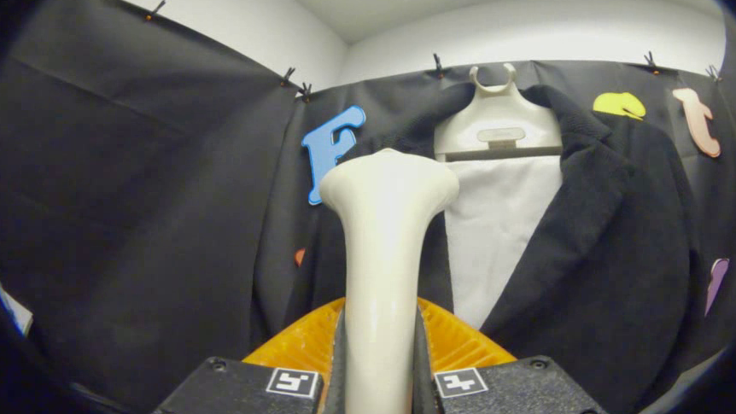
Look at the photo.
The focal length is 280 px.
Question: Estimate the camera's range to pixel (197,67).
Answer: Depth: 0.666 meters.

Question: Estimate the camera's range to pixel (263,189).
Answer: Depth: 0.877 meters.

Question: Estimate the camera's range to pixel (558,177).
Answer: Depth: 0.184 meters.

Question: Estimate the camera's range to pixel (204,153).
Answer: Depth: 0.716 meters.

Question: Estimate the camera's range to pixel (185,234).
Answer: Depth: 0.647 meters.

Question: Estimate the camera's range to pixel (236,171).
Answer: Depth: 0.804 meters.

